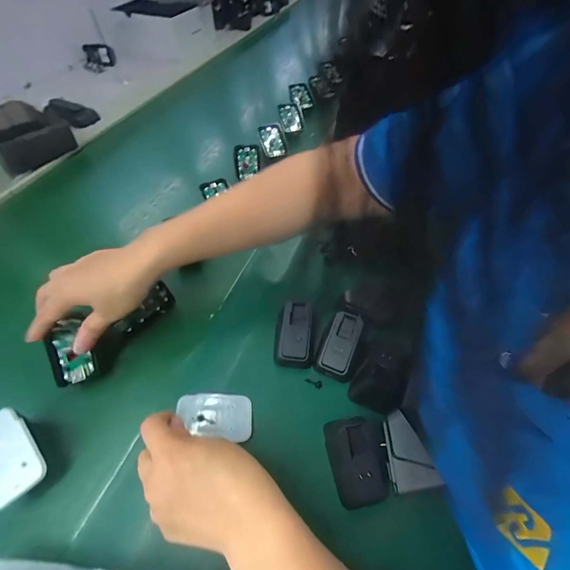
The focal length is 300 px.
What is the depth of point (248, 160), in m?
0.492
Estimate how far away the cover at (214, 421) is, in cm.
28.3
